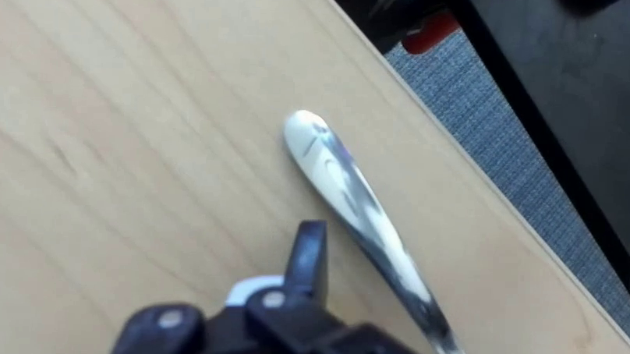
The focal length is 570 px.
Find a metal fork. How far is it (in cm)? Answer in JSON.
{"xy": [369, 219], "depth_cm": 16.1}
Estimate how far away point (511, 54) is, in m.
0.22
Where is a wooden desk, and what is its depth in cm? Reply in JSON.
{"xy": [64, 128], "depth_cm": 14.6}
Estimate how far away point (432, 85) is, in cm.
99.0
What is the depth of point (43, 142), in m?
0.14
